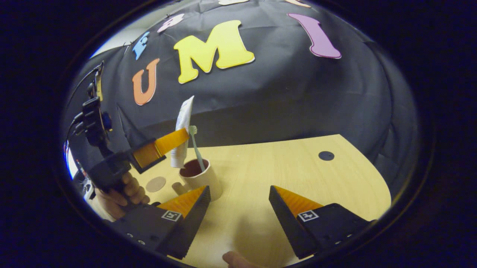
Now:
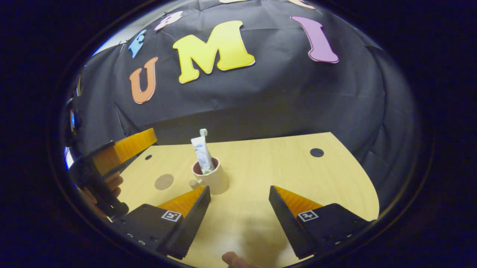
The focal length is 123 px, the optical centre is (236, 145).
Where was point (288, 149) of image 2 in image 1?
[294, 152]
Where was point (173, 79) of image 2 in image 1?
[173, 80]
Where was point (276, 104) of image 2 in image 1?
[279, 103]
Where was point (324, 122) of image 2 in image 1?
[332, 123]
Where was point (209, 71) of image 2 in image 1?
[208, 70]
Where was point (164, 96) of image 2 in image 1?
[164, 97]
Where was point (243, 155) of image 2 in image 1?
[243, 159]
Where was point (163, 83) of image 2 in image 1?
[163, 83]
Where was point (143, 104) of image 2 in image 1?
[144, 105]
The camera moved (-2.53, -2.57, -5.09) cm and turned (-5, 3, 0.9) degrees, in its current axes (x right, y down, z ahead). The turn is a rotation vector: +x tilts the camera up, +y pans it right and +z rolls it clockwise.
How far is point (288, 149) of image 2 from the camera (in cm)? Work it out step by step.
Match in image 1: (294, 152)
Lens distortion: small
With the camera's turn undone = (294, 152) rotated by (5, -3, -0.9) degrees = (286, 140)
Parallax in y = 140 − 149 = -9 px, too small to triangulate
Estimated depth ≈ 42.2 cm
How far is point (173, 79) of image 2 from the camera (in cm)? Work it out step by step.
Match in image 1: (173, 80)
Lens distortion: too large to triangulate
Estimated depth ≈ 44.5 cm
